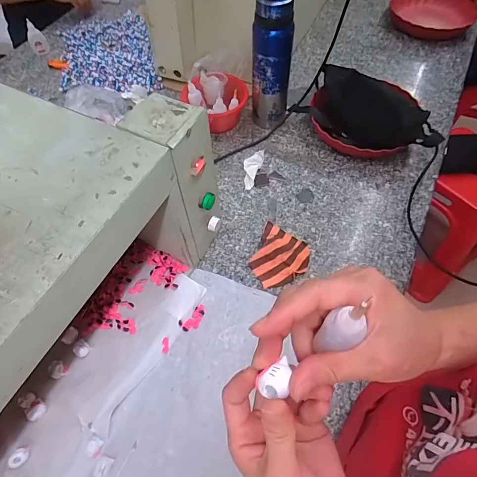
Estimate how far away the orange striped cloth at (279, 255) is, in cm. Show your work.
Opposite edges: (290, 233), (265, 289)
True size ~ 11.2 cm
Apparent size = sqrt((290 - 265)**2 + (289 - 233)**2) = 61 px
Focal length ~ 350 px
Distance from the camera = focal length * true size / apparent size = 350 * 11.2 / 61 = 64.3 cm
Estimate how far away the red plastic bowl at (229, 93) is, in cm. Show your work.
Opposite edges: (180, 97), (249, 97)
True size ~ 16.0 cm
Apparent size = 249 - 180 = 69 px
Distance from the camera = focal length * true size / apparent size = 350 * 16.0 / 69 = 81.2 cm
